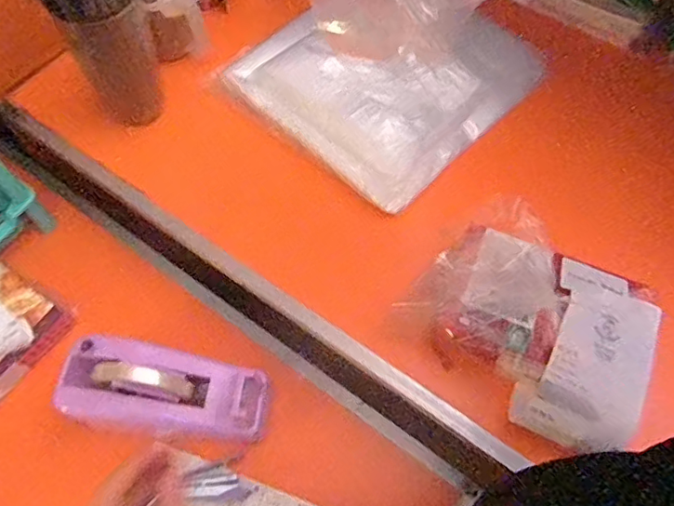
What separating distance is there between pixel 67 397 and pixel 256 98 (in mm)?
378

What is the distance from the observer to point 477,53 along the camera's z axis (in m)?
0.636

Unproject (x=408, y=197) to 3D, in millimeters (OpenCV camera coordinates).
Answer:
(77, -60, 574)

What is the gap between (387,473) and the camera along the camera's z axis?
54.7 cm

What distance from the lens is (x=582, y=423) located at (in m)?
0.434

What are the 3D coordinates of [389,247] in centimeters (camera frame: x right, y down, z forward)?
(5.9, -0.6, 59.6)

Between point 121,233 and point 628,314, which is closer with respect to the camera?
point 628,314

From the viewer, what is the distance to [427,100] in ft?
1.954

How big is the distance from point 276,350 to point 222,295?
106 millimetres

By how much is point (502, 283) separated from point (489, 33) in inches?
13.48

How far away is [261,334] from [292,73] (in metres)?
0.306

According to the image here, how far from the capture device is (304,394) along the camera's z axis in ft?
1.924

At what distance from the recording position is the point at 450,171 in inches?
23.77

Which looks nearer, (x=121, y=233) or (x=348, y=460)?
(x=348, y=460)

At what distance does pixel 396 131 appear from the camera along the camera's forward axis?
0.569 m

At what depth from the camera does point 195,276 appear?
65.5 cm

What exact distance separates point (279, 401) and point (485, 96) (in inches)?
16.85

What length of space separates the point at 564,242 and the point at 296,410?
0.335 metres

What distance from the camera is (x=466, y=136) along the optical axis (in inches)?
24.28

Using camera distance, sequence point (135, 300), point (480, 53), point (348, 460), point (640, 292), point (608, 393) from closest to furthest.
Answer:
point (608, 393) < point (640, 292) < point (348, 460) < point (480, 53) < point (135, 300)

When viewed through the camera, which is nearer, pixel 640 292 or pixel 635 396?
pixel 635 396

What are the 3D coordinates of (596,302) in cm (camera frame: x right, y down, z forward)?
(22.4, 4.3, 46.4)

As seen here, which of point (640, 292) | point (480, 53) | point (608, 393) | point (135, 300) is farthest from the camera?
point (135, 300)
